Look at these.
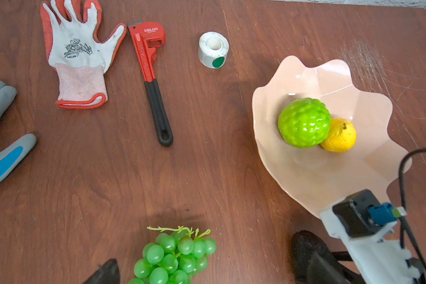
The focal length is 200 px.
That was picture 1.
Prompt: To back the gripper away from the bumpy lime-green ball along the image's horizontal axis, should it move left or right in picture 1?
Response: left

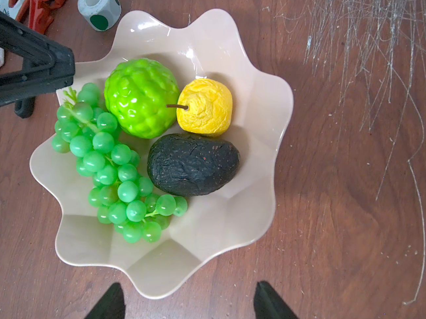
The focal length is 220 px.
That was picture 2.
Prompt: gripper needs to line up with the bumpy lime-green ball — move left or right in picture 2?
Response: left

